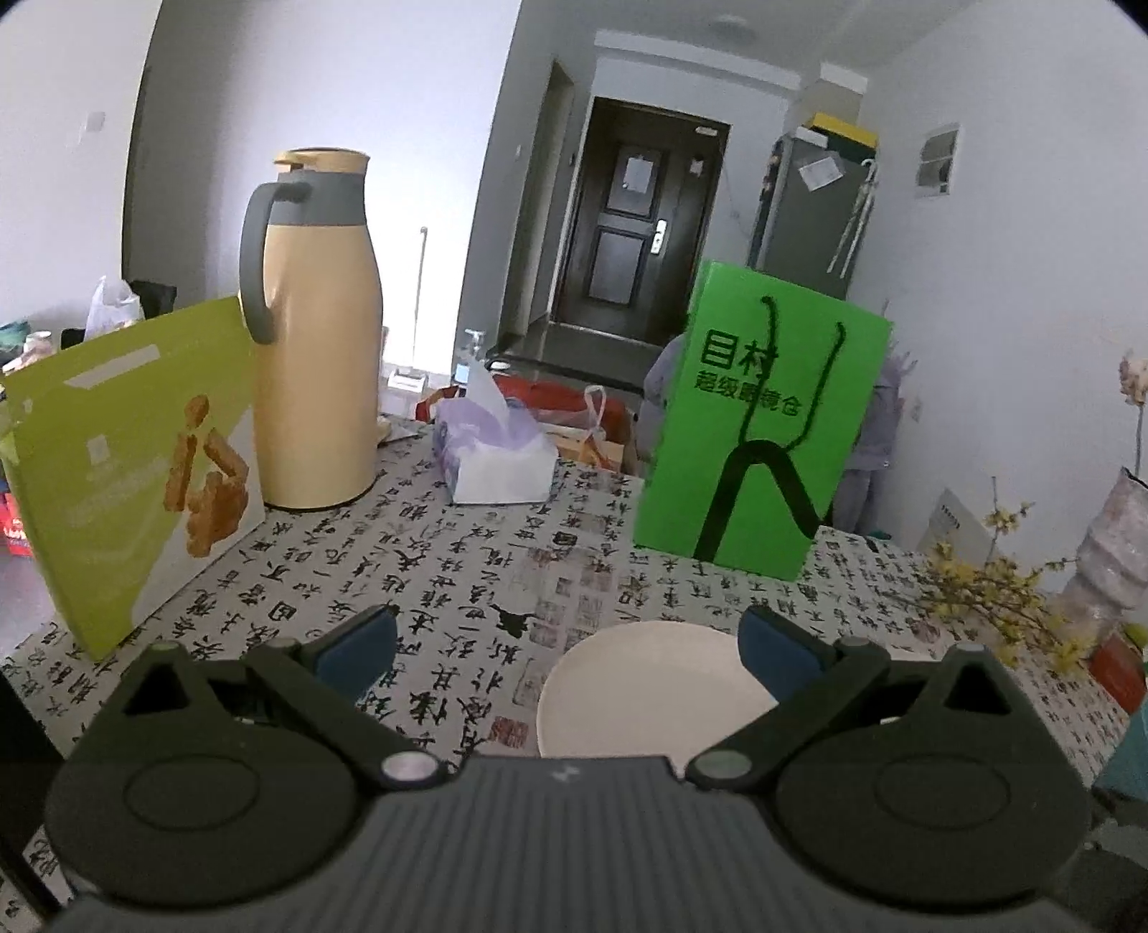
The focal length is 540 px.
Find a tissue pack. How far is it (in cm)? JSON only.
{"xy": [496, 460], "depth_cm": 51.4}
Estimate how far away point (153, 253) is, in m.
2.74
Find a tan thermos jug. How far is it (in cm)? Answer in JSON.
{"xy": [316, 345], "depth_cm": 40.1}
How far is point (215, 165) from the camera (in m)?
2.44
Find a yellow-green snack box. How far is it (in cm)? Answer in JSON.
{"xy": [137, 467], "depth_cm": 26.8}
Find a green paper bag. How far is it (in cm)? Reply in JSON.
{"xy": [761, 438], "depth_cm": 46.3}
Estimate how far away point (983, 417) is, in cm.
130.2
